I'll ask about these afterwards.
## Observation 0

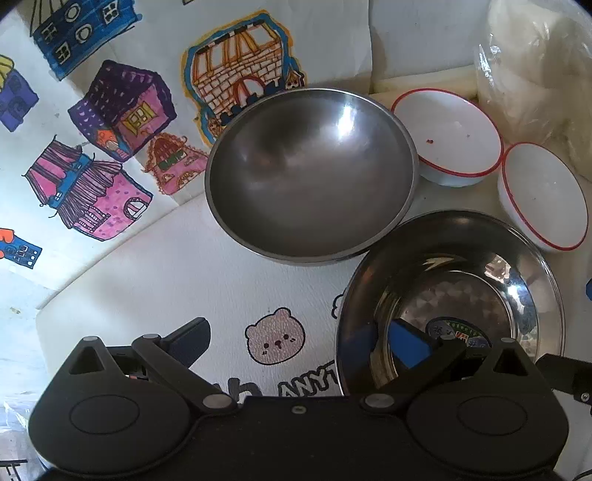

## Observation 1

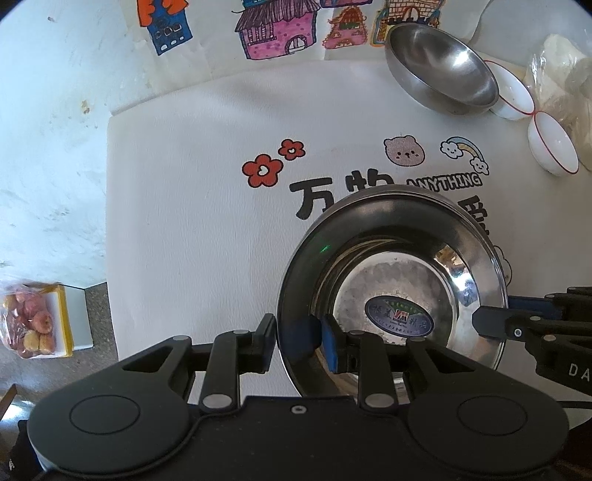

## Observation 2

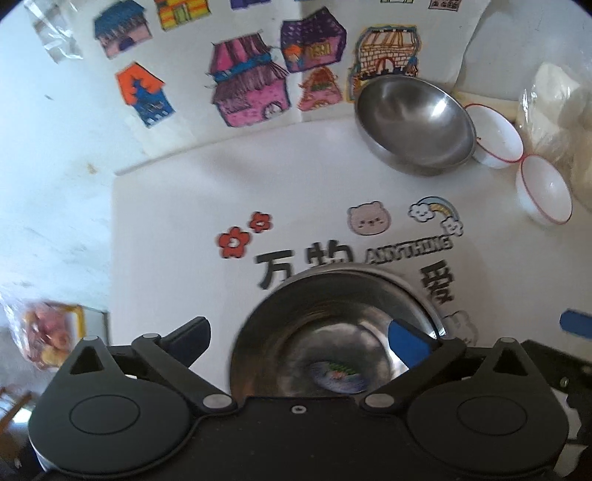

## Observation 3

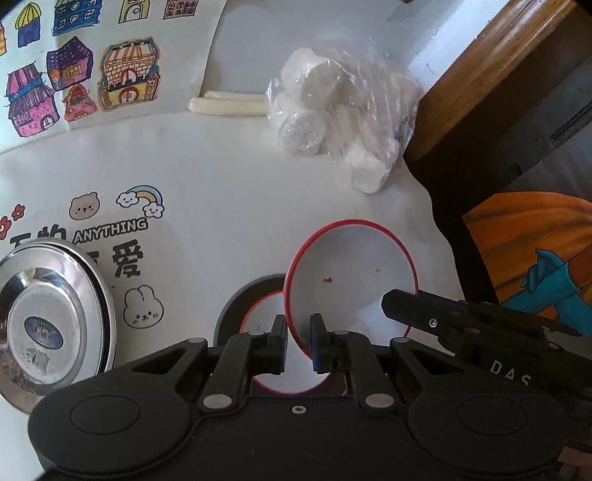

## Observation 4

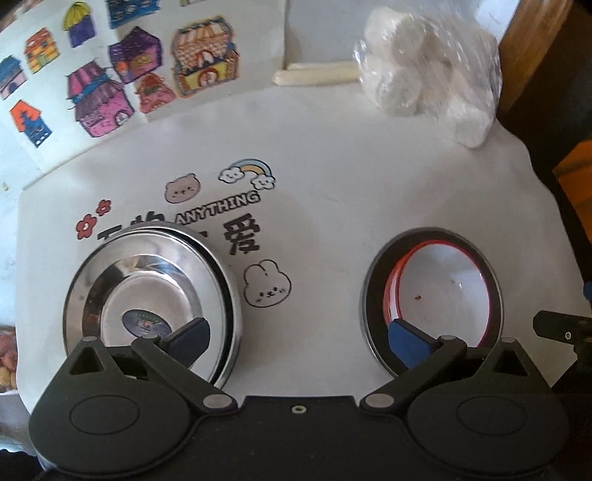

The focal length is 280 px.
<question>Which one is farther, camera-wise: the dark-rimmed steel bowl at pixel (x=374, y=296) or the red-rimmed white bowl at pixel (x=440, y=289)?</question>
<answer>the red-rimmed white bowl</answer>
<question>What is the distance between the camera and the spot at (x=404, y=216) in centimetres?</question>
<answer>27.3 centimeters</answer>
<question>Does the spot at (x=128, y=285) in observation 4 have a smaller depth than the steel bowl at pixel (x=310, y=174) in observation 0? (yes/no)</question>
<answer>no</answer>
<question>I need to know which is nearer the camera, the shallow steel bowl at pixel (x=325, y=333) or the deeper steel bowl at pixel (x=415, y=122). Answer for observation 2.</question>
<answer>the shallow steel bowl</answer>
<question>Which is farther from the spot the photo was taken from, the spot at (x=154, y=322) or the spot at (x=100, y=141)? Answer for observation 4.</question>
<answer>the spot at (x=100, y=141)</answer>
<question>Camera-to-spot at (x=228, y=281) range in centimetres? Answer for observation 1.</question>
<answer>20.2 centimeters</answer>
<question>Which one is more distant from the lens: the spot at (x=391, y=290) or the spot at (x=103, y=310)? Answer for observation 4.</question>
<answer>the spot at (x=103, y=310)</answer>
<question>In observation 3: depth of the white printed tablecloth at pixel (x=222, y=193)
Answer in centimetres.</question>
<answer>31.3 centimeters</answer>
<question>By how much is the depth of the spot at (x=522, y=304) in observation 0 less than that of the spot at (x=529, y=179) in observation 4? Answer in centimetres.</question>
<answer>16.3 centimeters</answer>
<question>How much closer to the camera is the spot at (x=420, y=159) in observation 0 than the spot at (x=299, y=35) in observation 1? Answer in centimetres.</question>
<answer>5.8 centimeters</answer>
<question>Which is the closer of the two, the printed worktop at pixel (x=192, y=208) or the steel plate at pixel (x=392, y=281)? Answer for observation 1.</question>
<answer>the steel plate</answer>
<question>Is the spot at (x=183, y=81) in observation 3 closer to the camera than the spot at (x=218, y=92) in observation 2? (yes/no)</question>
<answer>no</answer>
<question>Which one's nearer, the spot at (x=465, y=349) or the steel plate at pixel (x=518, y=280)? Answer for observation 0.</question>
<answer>the spot at (x=465, y=349)</answer>
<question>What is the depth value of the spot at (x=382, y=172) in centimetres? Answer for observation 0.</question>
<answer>16.2 centimeters</answer>
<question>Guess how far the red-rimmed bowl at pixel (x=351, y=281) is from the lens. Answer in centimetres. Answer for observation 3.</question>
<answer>17.8 centimeters</answer>
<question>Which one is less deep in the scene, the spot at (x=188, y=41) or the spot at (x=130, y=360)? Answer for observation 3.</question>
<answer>the spot at (x=130, y=360)</answer>
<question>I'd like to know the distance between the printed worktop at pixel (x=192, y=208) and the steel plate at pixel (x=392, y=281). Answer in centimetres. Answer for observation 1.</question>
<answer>16.4 centimeters</answer>
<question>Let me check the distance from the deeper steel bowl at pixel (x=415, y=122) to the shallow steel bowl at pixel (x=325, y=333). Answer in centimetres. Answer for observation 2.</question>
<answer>22.9 centimeters</answer>
